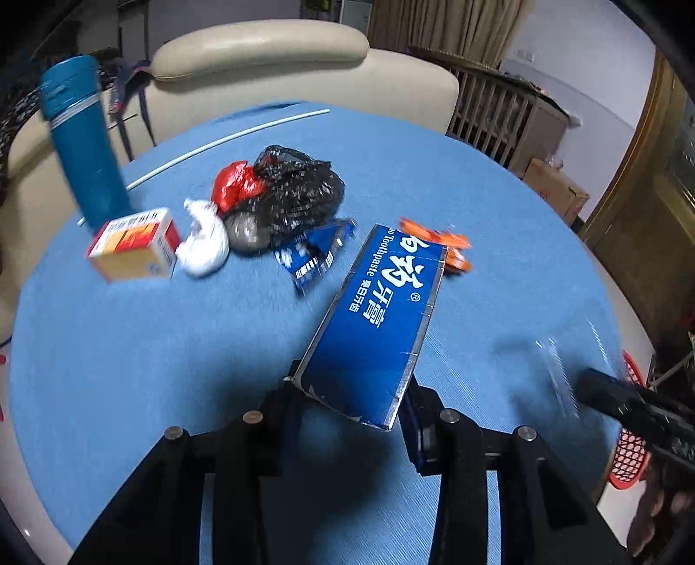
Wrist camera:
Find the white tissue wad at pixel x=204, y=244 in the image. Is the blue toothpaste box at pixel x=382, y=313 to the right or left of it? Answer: right
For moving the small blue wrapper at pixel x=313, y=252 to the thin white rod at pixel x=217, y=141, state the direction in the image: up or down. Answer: up
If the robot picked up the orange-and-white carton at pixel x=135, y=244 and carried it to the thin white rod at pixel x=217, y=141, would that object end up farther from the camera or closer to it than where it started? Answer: farther
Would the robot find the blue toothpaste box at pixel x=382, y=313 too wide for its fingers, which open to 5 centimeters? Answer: no
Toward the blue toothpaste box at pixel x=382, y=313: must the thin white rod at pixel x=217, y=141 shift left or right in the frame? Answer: right
